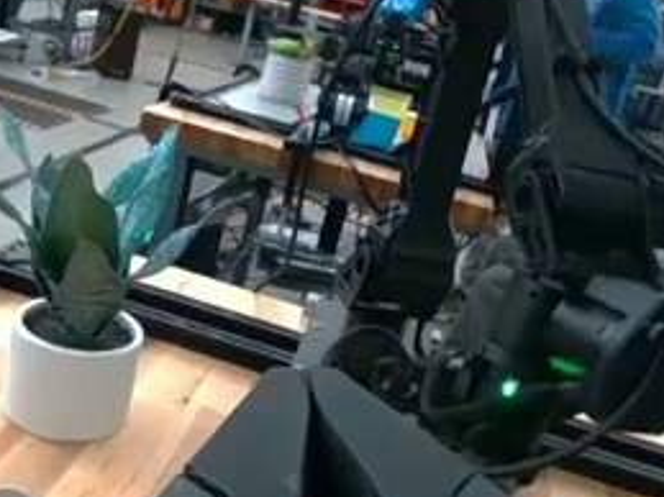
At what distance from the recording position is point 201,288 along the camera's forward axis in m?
0.922

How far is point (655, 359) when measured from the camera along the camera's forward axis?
50.1cm

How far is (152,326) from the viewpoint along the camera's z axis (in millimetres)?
799

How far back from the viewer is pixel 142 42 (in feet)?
17.400

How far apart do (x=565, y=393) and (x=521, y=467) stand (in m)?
0.071

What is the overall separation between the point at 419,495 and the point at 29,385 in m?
0.567

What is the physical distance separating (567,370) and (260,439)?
47.2 centimetres

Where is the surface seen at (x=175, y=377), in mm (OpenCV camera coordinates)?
(-142, 116, 735)

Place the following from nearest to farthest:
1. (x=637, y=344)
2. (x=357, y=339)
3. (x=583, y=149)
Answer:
1. (x=637, y=344)
2. (x=583, y=149)
3. (x=357, y=339)

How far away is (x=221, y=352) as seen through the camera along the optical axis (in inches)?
31.24

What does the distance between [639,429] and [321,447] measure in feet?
1.558

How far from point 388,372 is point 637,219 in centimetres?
30.3

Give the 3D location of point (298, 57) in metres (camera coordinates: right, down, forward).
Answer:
(-0.100, -0.528, 2.314)

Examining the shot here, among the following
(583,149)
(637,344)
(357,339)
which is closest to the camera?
(637,344)

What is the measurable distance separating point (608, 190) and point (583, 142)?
3.9cm

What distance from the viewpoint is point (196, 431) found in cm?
66.2

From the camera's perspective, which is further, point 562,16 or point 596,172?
point 562,16

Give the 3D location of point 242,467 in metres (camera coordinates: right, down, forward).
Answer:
(-0.008, 0.020, 0.075)

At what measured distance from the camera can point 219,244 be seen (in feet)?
8.221

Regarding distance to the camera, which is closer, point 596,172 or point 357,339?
point 596,172

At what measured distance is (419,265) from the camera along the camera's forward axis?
0.737 m

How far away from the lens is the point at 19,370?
58.6 centimetres
